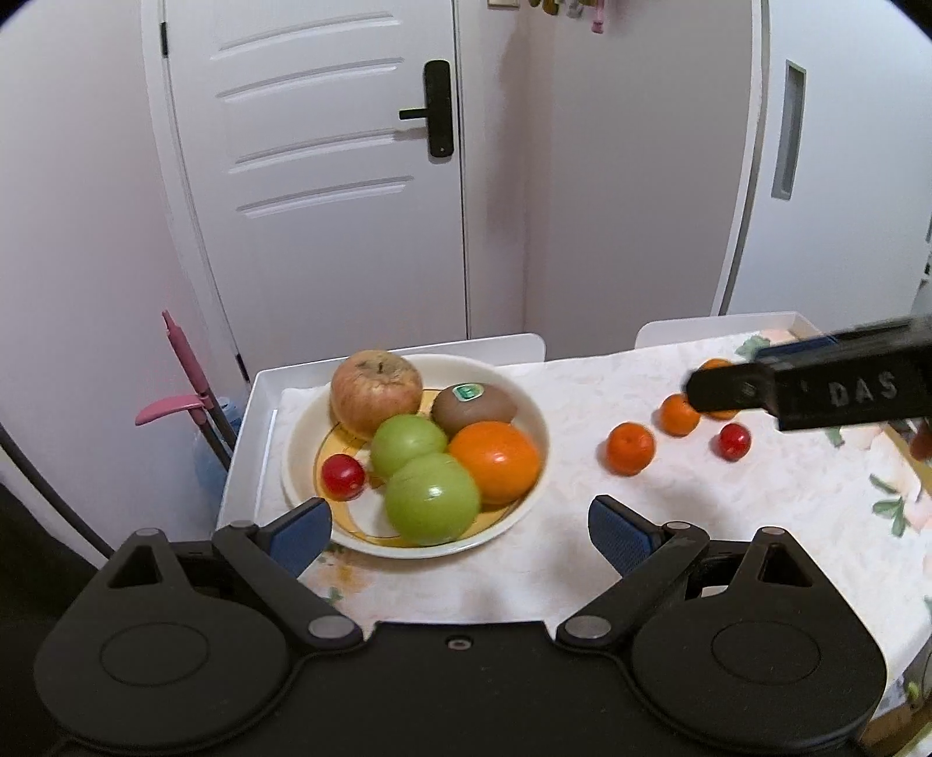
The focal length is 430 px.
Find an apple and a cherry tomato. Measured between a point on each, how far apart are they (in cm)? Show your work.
Apple: pixel (375, 389), depth ≈ 30.1 cm
Cherry tomato: pixel (344, 477), depth ≈ 28.6 cm
Difference across the image ≈ 6.3 cm
Depth difference = 30.1 - 28.6 = 1.5 cm
Total distance = sqrt(difference across the image^2 + depth difference^2) = sqrt(6.3^2 + 1.5^2) = 6.5 cm
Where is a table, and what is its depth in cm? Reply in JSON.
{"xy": [709, 495], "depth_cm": 29.3}
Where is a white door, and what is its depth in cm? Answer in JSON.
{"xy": [325, 175], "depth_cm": 100.3}
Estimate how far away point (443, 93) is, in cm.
89.9
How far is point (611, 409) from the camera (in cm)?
37.2
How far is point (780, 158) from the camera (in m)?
0.376
